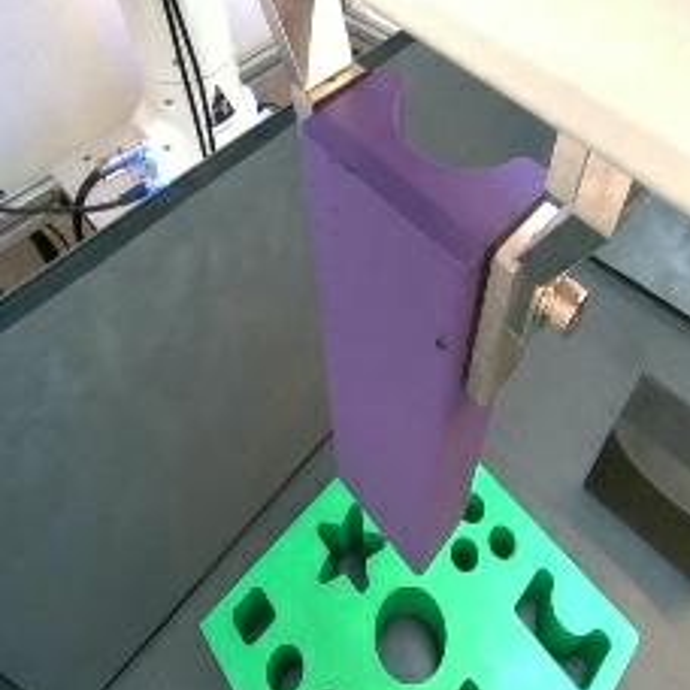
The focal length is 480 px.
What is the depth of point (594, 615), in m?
0.348
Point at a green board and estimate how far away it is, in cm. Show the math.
Location: (531, 655)
Opposite edges: (207, 618), (624, 618)
Apparent size = 624 − 207 = 417 px
Real size ≈ 30.9 cm
Distance = focal length × real size / apparent size = 480 × 30.9 / 417 = 35.6 cm
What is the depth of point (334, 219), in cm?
14.0
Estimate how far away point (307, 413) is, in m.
0.462
